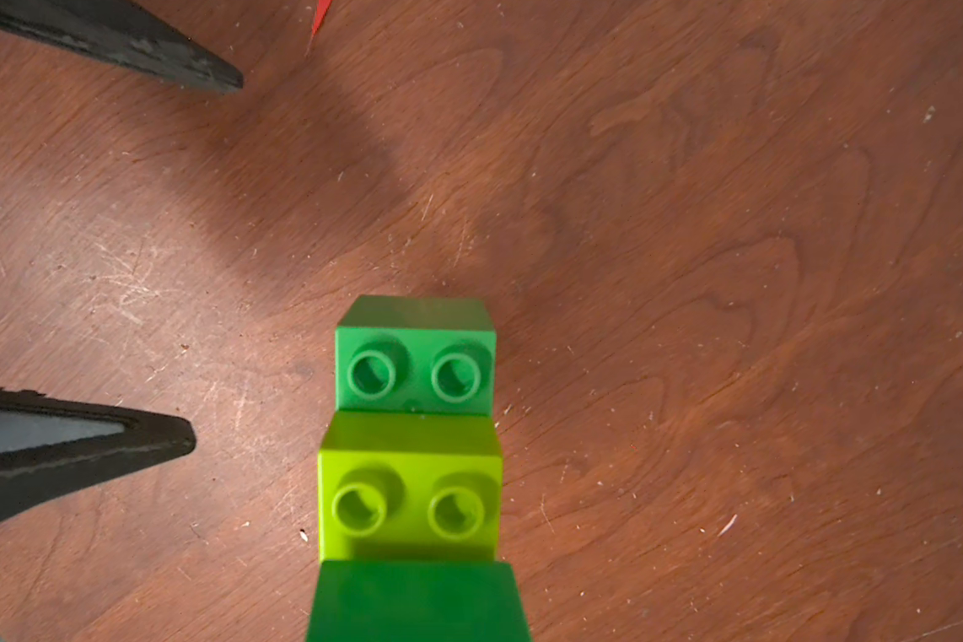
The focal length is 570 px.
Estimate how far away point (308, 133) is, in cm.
22.5
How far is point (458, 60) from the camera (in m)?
0.219
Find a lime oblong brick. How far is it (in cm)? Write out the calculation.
Position in the image: (408, 472)
Edge pixels: (318, 485), (501, 486)
Size in the image = sqrt((501 - 318)^2 + (486 - 485)^2) = 183 px
Actual size: about 3.1 cm
Distance = focal length * actual size / size in the image = 570 * 3.1 / 183 = 9.7 cm
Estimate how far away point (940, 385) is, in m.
0.258
